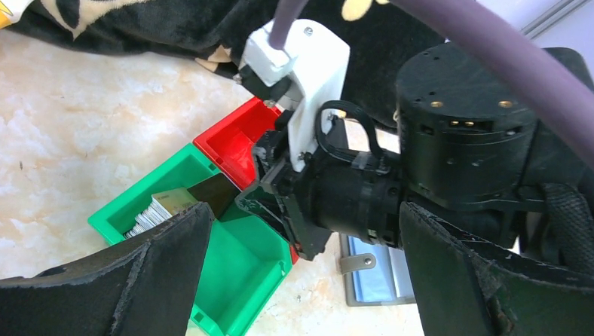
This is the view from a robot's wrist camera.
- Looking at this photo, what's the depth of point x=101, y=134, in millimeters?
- 377 mm.
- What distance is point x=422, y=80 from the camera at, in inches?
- 5.0 in.
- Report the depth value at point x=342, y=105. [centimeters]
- 17.7 cm.
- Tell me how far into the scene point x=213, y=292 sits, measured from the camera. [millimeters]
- 360 mm.
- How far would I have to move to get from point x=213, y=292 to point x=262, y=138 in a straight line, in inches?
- 9.2 in.
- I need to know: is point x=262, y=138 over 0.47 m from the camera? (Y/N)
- N.
